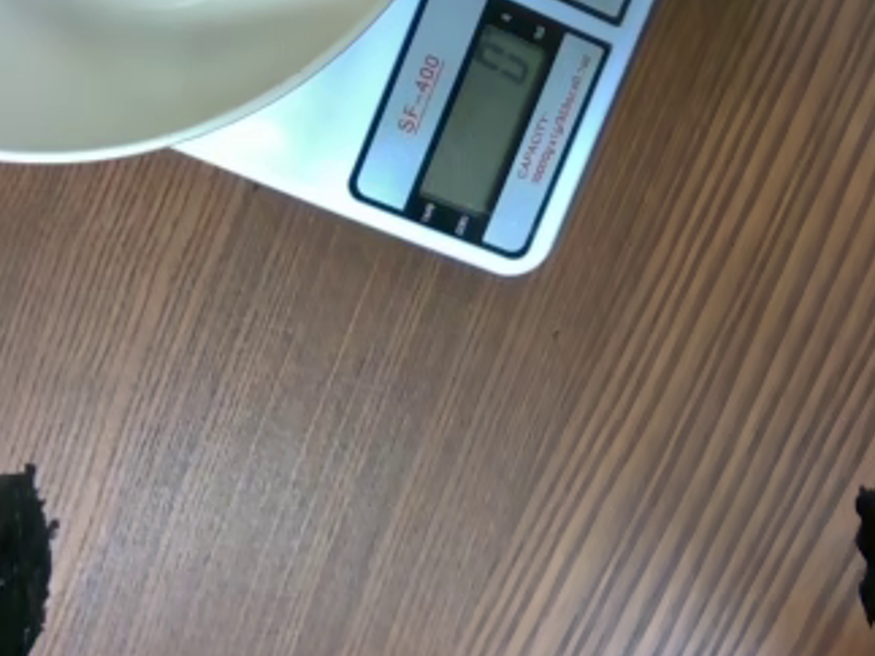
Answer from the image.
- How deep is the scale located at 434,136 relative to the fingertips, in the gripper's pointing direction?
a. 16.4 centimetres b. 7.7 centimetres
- a
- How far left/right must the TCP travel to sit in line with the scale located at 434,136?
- Left: 1.2 centimetres
